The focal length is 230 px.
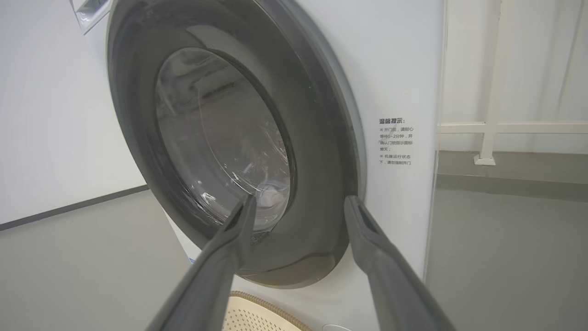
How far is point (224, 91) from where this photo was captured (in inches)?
13.34

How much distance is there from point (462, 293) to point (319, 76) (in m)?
0.665

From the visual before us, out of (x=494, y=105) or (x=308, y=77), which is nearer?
(x=308, y=77)

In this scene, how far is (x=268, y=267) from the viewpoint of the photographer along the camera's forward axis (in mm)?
387

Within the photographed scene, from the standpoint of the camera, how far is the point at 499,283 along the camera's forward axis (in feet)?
1.828

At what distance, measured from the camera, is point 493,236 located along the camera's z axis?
698 mm

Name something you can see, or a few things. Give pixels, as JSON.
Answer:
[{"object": "pale wall", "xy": [46, 115]}]

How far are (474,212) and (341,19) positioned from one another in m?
0.922

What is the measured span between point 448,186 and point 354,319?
2.794 feet

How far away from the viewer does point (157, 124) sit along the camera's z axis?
428 mm

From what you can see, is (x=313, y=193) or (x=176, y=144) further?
(x=176, y=144)

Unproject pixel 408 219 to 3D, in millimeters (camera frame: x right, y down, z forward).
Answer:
(130, 41, 251)

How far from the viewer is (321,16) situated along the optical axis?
8.09 inches

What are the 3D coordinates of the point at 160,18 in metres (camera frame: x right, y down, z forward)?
(-0.158, -0.199, 0.266)

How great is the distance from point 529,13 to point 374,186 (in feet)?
3.609

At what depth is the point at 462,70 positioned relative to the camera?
92.9 centimetres

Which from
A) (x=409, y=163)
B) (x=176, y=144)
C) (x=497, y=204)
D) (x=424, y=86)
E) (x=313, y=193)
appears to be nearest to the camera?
(x=424, y=86)

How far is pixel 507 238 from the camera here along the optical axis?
2.230ft
